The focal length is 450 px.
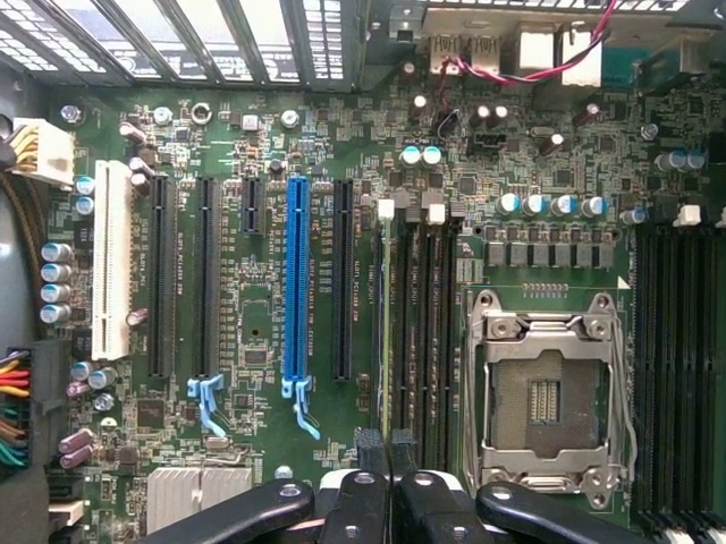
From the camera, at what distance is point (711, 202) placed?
211 mm

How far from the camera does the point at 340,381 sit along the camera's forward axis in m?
0.204

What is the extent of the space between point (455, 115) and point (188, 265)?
0.137 meters

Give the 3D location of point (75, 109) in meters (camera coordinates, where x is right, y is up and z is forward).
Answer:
(-0.131, 0.077, 0.201)

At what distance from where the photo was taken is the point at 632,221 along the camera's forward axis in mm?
207

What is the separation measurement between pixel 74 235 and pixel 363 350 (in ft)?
0.464

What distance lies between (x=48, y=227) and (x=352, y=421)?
165 mm

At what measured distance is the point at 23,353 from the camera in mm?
178

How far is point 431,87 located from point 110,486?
0.771 ft

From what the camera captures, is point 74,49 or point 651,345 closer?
point 74,49

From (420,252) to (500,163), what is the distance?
2.25 inches

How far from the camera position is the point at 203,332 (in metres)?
0.195

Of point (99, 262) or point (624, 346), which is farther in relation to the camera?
point (624, 346)

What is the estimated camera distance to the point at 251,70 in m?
0.189

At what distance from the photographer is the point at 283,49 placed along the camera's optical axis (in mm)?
171

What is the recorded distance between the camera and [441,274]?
20.5 cm

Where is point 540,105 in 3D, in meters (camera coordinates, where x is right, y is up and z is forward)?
(0.083, 0.080, 0.206)

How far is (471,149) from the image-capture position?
206 millimetres

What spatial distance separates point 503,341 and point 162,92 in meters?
0.194

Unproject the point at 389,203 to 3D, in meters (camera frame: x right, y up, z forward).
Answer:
(0.012, 0.032, 0.191)

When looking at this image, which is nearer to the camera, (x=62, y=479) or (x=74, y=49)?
(x=74, y=49)
